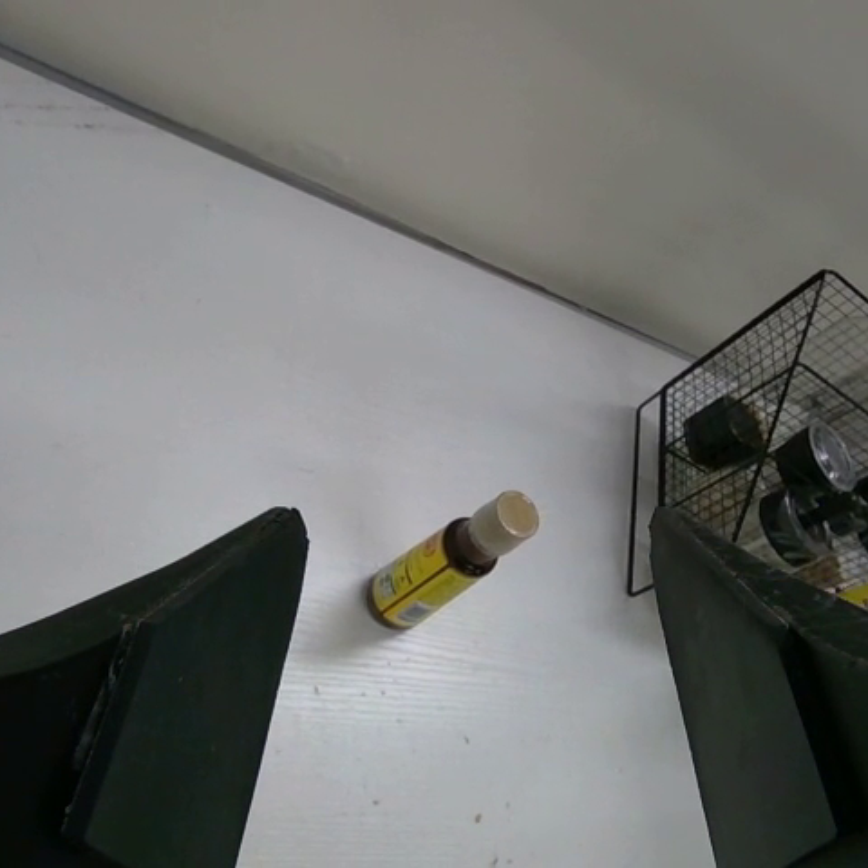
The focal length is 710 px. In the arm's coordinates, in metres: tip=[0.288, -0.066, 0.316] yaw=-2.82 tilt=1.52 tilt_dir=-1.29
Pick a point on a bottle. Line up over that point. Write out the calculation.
Bottle: pixel (452, 559)
Where the gripper would land: (168, 768)
Gap right in the picture ≈ 0.105 m
Gap up in the picture ≈ 0.104 m
Picture right, in the arm's axes = (cos(yaw), sin(yaw)) = (cos(-2.82), sin(-2.82)) = (-0.949, -0.316)
Picture up, in the arm's axes = (-sin(yaw), cos(yaw)) = (0.316, -0.949)
Move = gap right × picture right + gap up × picture up = 0.105 × (-0.949, -0.316) + 0.104 × (0.316, -0.949) = (-0.067, -0.132) m
Target = tip + move = (0.288, -0.066) + (-0.067, -0.132) = (0.221, -0.198) m
Length of the move = √((-0.067)² + (-0.132)²) = 0.148 m
Lined up before the move (within 0.02 m)? 0.148 ≥ 0.02, so no
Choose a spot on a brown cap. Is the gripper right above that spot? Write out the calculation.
Brown cap: pixel (505, 523)
Where the gripper would land: (168, 768)
Gap right in the picture ≈ 0.109 m
Gap up in the picture ≈ 0.107 m
Picture right, in the arm's axes = (cos(yaw), sin(yaw)) = (cos(-2.82), sin(-2.82)) = (-0.949, -0.316)
Picture up, in the arm's axes = (-sin(yaw), cos(yaw)) = (0.316, -0.949)
Move = gap right × picture right + gap up × picture up = 0.109 × (-0.949, -0.316) + 0.107 × (0.316, -0.949) = (-0.070, -0.136) m
Target = tip + move = (0.288, -0.066) + (-0.070, -0.136) = (0.218, -0.202) m
Length of the move = √((-0.070)² + (-0.136)²) = 0.153 m
Lined up (within 0.02 m)? 0.153 ≥ 0.02, so no
